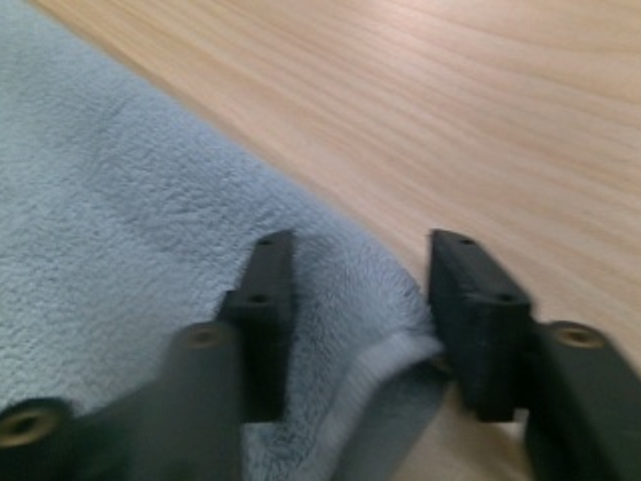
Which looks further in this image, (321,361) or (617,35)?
(617,35)

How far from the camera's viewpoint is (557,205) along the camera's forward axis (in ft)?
0.395

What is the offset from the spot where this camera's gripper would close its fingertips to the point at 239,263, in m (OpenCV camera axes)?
(-0.031, 0.000, 0.000)

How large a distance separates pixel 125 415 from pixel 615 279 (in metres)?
0.113

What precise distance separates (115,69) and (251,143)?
75 millimetres

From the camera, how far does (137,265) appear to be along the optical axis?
0.401 feet

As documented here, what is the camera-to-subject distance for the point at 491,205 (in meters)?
0.125

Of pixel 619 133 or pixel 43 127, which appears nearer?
pixel 619 133

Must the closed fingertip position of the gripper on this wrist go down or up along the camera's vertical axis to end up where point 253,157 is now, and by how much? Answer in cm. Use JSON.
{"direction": "up", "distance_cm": 3.3}

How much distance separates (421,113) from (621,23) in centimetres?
7.6

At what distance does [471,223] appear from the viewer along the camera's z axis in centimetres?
12.3

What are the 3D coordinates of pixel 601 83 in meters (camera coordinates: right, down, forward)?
(0.089, -0.050, 0.136)

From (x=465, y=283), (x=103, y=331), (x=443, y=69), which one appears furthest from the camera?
(x=443, y=69)

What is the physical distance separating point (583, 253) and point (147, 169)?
0.438 ft

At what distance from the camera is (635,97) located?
13.2 centimetres

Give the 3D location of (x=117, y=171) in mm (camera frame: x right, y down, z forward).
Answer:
(-71, -24, 151)

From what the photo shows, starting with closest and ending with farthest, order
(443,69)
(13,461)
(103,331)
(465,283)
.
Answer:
(13,461) → (465,283) → (103,331) → (443,69)

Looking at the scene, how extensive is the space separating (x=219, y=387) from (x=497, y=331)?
4.4cm

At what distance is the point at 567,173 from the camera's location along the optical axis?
4.90 inches

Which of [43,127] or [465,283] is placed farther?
[43,127]

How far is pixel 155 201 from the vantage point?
0.444 ft

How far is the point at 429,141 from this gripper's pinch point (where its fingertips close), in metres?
0.053

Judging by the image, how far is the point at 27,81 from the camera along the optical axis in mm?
190

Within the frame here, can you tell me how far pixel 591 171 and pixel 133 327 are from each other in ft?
0.433

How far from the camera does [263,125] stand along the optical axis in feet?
0.517

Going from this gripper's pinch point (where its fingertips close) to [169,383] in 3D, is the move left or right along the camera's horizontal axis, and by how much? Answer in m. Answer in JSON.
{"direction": "left", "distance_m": 0.030}

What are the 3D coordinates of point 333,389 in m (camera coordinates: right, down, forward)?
(0.003, 0.031, 0.090)
